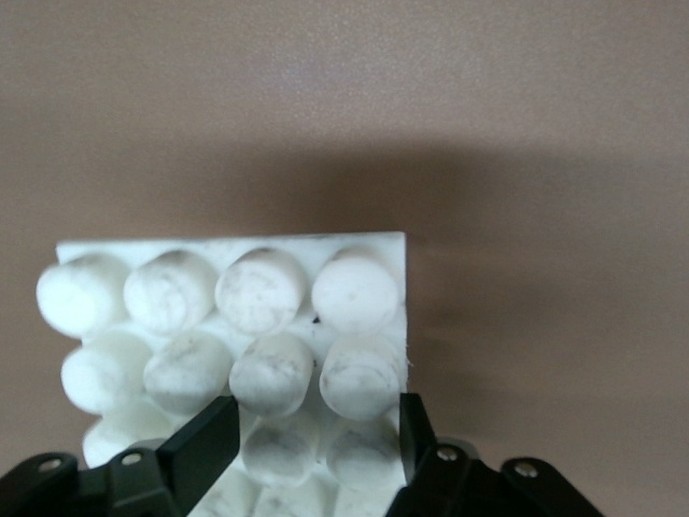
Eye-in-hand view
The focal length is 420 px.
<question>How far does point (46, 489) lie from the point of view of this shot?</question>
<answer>About 9.7 centimeters.</answer>
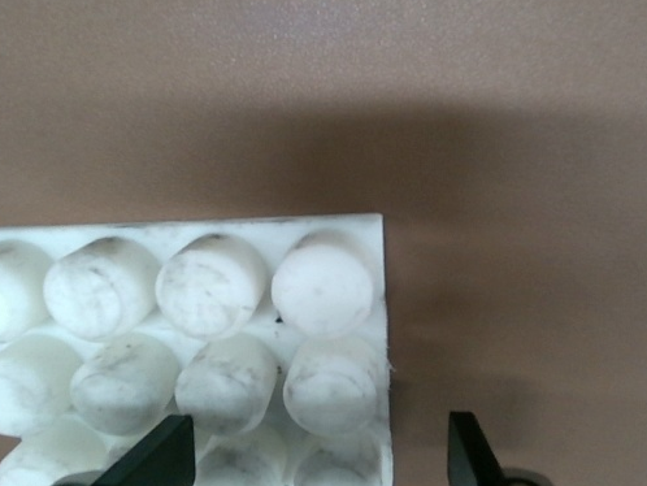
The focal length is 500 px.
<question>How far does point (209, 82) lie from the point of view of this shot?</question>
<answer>About 13.9 centimeters.</answer>
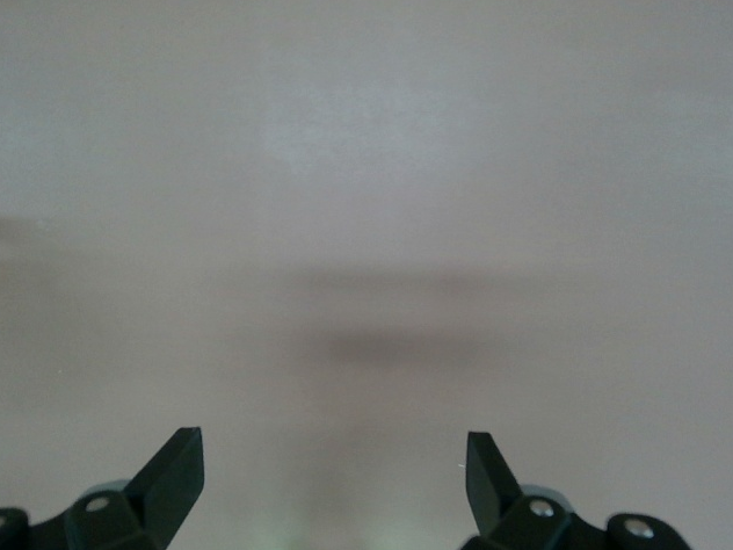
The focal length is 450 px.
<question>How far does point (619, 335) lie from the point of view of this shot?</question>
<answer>About 56.5 centimeters.</answer>
